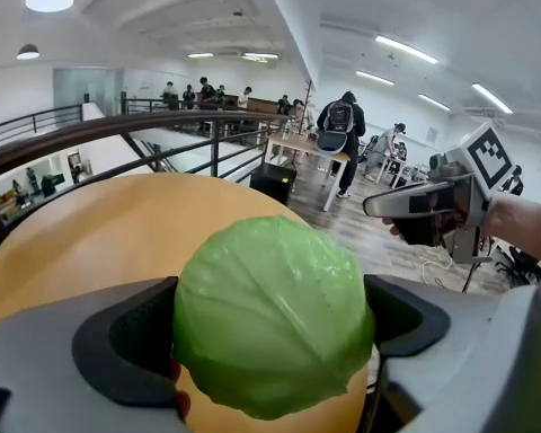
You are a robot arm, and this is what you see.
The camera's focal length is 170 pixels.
From the viewpoint of this photo, the spot at (189, 80) is 6.00 meters away.
The distance between the lens and the spot at (250, 77) is 5.44 meters.
From the lens, the spot at (344, 159) is about 1.81 meters away.
